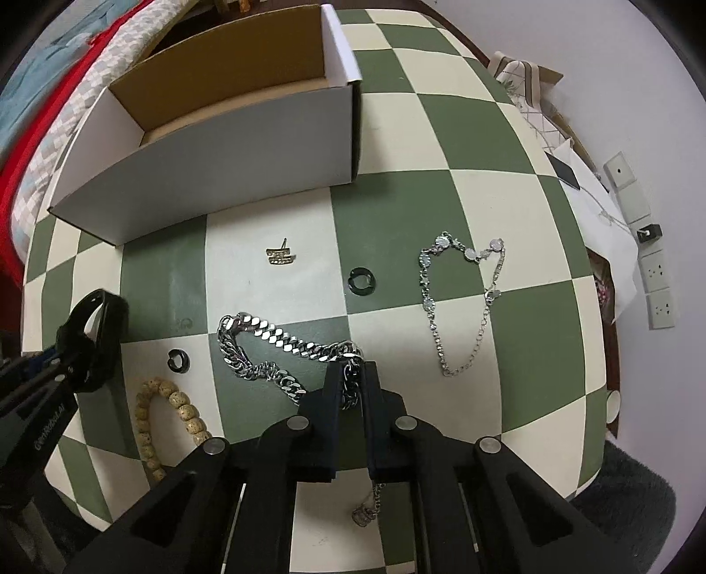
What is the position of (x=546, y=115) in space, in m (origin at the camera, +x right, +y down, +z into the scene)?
(0.546, -0.514, 0.475)

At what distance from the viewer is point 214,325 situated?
0.131 metres

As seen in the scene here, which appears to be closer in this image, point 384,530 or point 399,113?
point 384,530

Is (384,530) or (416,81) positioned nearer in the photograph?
(384,530)

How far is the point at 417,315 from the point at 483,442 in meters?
0.079

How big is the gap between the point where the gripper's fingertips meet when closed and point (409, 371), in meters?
0.027

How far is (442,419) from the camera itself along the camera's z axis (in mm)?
124

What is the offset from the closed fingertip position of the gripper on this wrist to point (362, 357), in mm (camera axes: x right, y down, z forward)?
(5, -9, 0)

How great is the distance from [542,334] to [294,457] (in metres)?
0.147

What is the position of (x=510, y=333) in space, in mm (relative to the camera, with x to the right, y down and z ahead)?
(88, 18, 131)

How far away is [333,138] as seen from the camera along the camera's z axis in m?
0.106

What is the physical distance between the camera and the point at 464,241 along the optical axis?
0.458ft

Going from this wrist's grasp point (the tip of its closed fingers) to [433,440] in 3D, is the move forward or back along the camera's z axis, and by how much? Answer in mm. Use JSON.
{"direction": "back", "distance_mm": 65}

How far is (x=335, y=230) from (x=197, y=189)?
0.078 metres

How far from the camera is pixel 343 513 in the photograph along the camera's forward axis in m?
0.115

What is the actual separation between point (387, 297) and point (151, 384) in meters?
0.144

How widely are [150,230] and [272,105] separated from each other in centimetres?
12.1

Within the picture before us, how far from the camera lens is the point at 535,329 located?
0.432 ft

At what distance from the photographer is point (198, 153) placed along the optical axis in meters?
0.092

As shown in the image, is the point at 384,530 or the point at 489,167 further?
the point at 489,167

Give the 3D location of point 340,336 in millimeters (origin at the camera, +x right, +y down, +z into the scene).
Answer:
(-5, 18, 131)

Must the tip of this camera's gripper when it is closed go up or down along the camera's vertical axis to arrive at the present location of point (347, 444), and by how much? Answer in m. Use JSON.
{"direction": "down", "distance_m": 0.036}

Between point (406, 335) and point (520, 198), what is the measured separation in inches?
4.73

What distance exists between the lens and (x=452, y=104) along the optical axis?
0.159 meters

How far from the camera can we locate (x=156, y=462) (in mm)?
114
